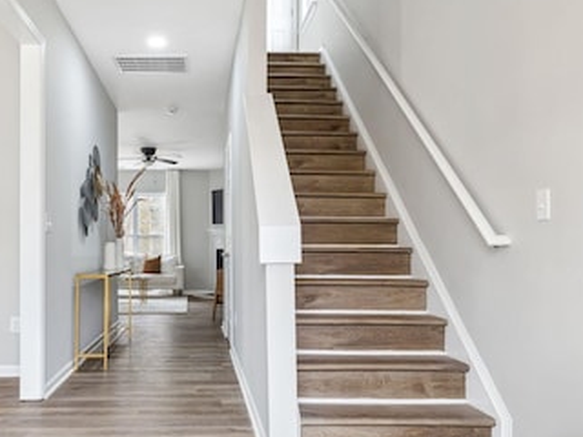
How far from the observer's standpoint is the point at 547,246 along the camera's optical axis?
2.33m

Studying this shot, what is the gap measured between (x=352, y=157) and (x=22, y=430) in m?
2.82

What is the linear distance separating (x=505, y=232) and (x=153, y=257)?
8933 millimetres

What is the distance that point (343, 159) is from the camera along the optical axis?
4313 mm

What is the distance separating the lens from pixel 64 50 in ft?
12.6

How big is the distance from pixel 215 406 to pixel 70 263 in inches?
64.6

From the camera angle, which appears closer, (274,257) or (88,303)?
(274,257)

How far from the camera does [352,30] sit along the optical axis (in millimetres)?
4446

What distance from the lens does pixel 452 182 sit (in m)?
2.78

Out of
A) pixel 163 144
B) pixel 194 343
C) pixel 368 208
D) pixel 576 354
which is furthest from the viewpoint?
pixel 163 144

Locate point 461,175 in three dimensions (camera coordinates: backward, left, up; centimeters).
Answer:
(-294, -79, 20)

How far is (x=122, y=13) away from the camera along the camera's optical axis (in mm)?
3809

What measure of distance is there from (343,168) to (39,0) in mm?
2310

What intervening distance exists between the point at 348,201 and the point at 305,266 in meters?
0.69

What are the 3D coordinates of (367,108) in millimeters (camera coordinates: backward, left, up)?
(-4383, -524, 800)

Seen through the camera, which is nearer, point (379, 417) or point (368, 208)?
point (379, 417)

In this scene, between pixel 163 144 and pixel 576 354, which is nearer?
pixel 576 354

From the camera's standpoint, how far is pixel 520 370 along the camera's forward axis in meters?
2.49

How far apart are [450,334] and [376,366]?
0.47 metres

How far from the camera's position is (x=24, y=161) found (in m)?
3.22

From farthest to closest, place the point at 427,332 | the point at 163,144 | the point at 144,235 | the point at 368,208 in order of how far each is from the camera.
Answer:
the point at 144,235
the point at 163,144
the point at 368,208
the point at 427,332

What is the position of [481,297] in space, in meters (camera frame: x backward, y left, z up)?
(-2.77, -0.84, -0.36)

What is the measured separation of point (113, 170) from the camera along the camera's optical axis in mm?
6077
